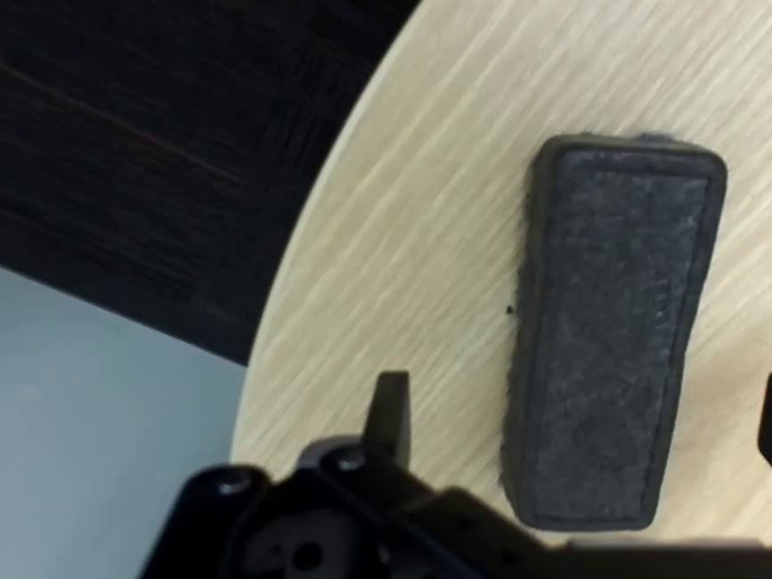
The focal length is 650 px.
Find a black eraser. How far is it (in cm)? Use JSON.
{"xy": [628, 194], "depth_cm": 17.5}
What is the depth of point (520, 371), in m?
0.205
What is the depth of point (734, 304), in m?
0.223
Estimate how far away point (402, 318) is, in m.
0.210
